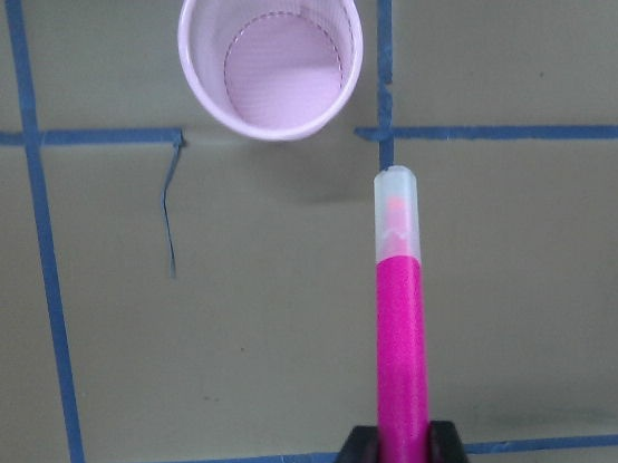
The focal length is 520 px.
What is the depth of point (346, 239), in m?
0.376
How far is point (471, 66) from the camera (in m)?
0.358
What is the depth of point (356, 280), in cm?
38.3
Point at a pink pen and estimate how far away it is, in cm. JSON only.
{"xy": [403, 404], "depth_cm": 15.3}
